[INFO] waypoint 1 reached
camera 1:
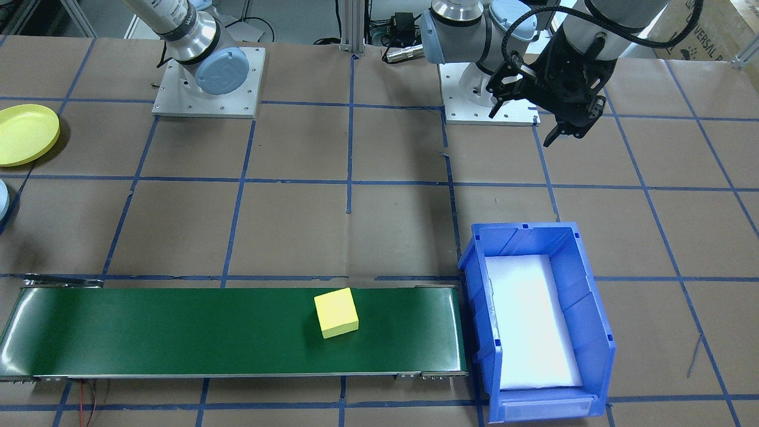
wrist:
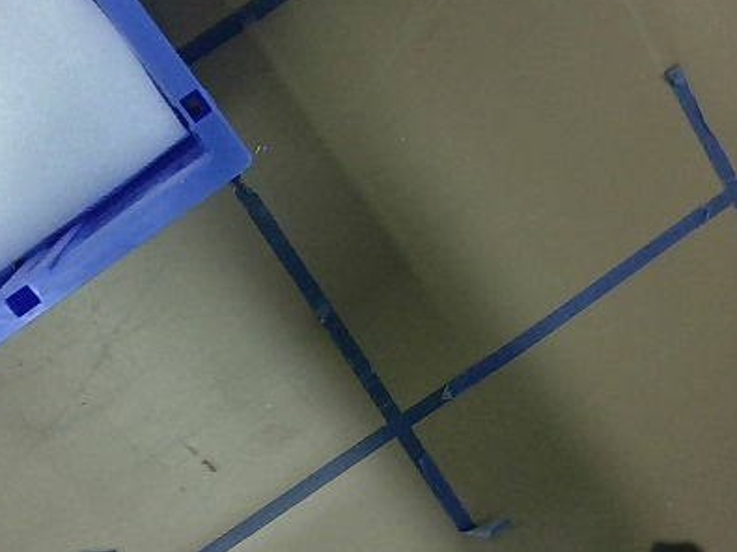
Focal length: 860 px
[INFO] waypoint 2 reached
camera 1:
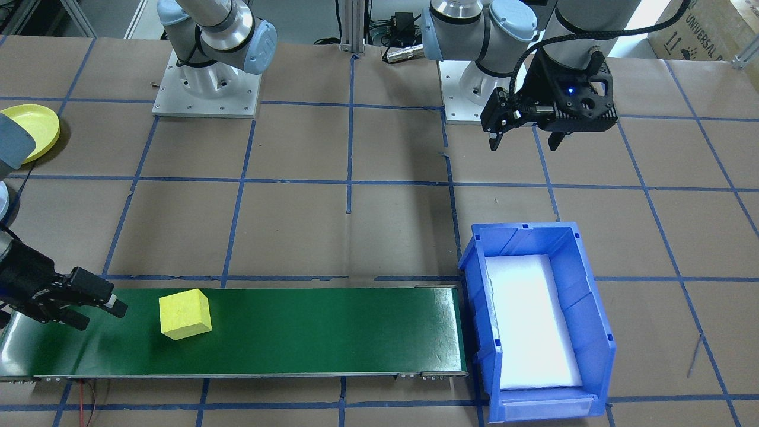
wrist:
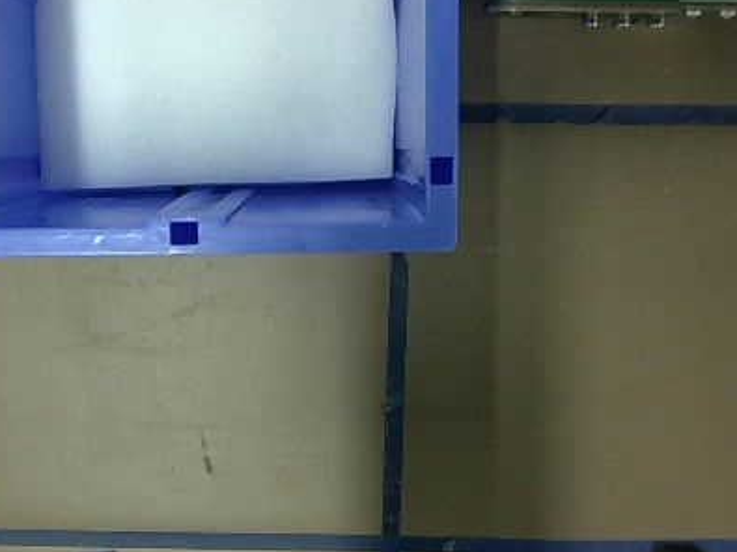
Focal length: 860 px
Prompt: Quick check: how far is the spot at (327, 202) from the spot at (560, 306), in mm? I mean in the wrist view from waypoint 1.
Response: 153 mm.

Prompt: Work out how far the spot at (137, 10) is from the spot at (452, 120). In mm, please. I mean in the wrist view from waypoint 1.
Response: 218 mm.

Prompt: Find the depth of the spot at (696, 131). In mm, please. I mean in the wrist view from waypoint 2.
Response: 460 mm.

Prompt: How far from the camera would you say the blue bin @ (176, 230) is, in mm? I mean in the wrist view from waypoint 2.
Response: 318 mm.

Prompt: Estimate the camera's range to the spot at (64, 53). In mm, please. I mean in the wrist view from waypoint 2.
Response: 404 mm.

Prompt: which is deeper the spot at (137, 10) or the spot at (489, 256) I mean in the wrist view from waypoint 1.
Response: The spot at (489, 256).

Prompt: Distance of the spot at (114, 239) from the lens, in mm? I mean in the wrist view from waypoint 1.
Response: 322 mm.

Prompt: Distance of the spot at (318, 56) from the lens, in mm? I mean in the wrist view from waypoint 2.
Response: 411 mm.

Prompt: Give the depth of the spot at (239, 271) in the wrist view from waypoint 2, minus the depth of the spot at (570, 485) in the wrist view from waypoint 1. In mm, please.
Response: -76 mm.

